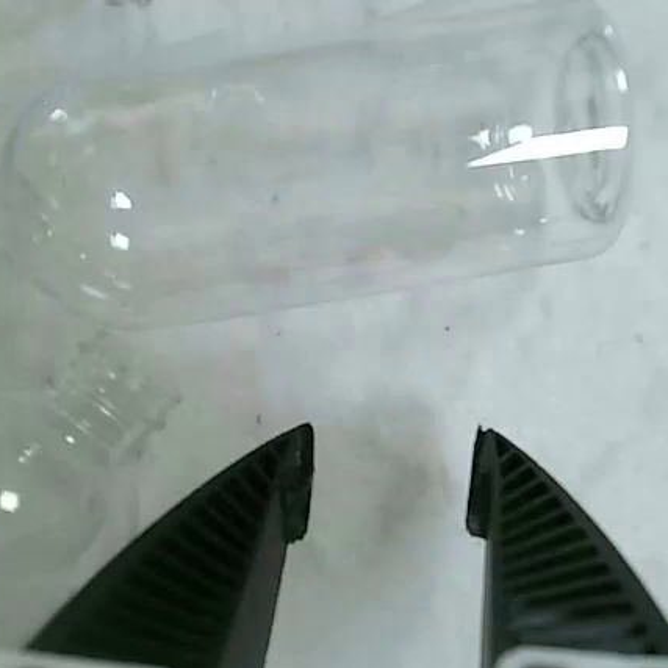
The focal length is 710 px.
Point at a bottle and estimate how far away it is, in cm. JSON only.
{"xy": [434, 147], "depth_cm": 14.7}
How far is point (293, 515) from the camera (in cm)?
12.4
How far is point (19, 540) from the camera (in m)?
0.141
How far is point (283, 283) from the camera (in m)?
0.145
